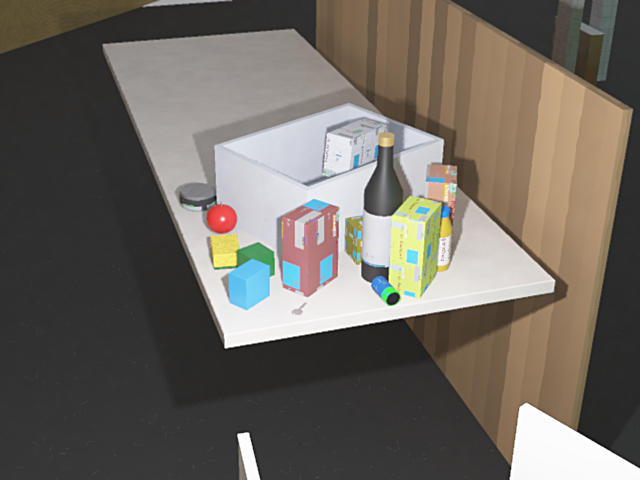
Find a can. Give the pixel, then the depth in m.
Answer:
(198, 197), 2.175 m

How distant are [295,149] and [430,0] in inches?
24.08

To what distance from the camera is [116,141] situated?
428.1 centimetres

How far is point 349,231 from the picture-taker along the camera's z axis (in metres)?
1.991

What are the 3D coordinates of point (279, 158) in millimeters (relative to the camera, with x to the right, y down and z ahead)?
(-92, -186, 2221)

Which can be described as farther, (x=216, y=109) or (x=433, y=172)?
(x=216, y=109)

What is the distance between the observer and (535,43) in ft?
18.502

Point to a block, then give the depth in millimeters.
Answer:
[249,284], 1810 millimeters

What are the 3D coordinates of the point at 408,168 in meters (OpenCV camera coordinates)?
(0.190, -0.153, 2.089)

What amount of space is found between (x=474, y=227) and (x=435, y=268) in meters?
0.249

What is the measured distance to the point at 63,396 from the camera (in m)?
2.684

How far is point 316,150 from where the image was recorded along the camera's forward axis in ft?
7.529

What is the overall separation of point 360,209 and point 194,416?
0.899 m

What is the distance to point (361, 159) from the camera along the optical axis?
6.999ft

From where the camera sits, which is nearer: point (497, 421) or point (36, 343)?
point (497, 421)

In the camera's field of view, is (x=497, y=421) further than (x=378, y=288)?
Yes

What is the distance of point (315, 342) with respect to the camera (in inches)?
115.32

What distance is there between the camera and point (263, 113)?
8.968 feet

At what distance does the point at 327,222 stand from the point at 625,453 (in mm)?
1166
